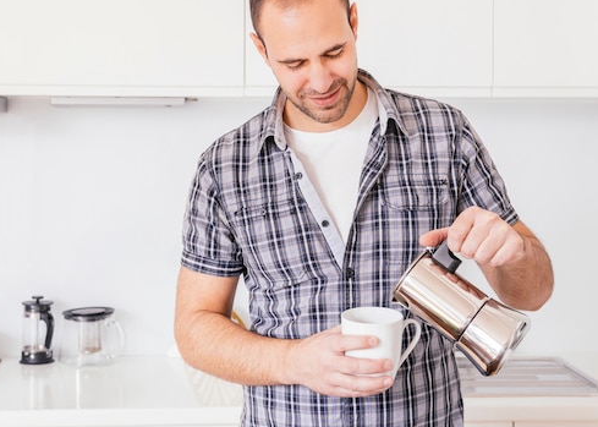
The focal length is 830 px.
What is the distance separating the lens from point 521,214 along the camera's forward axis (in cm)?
246

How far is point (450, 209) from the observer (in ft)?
4.67

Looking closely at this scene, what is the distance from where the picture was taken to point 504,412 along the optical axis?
1.94 m

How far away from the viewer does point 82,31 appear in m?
2.06

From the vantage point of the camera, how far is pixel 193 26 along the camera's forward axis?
2.07 meters

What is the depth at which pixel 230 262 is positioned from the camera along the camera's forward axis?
148cm

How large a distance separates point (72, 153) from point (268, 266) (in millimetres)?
1205

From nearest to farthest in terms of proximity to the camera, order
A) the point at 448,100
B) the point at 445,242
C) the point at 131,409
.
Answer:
the point at 445,242, the point at 131,409, the point at 448,100

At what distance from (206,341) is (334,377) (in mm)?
339

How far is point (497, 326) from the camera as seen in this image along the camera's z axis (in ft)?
3.90

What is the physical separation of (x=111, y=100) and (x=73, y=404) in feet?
2.58

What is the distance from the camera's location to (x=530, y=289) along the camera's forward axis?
4.48 ft

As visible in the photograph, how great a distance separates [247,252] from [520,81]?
1.01 metres

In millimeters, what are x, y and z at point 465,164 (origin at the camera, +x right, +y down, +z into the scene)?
(291, -85, 1442)

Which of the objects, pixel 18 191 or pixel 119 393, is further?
pixel 18 191

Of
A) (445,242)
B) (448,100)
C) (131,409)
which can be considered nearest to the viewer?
(445,242)

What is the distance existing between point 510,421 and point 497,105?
94cm

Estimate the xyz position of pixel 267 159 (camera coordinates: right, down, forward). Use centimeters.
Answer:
(-6, -9, 146)

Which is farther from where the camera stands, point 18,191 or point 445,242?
point 18,191

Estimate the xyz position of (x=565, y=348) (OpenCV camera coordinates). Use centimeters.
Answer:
(80, 40, 248)

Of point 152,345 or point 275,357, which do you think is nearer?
point 275,357

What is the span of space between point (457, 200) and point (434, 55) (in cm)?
74

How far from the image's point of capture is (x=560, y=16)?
6.86 feet
